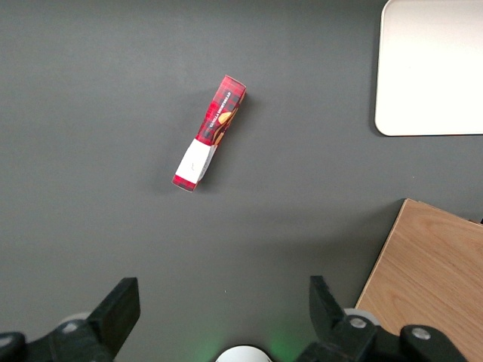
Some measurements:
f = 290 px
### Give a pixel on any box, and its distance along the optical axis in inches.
column 210, row 133, 20.1 inches

